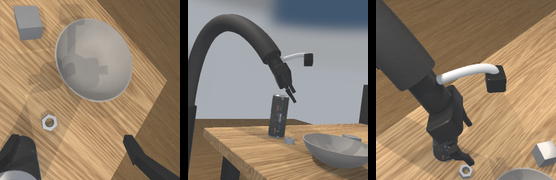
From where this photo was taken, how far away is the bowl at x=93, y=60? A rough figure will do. It's roughly 11 inches from the lens.
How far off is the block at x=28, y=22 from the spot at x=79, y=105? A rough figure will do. That's roughly 7 inches.
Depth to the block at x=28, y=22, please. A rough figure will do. 8 inches.
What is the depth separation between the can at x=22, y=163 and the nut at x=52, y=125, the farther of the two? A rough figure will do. The gap is 5 inches.
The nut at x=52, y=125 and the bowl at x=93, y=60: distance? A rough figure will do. Estimated: 7 inches.
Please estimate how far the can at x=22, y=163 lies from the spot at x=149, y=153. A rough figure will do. My estimate is 65 inches.
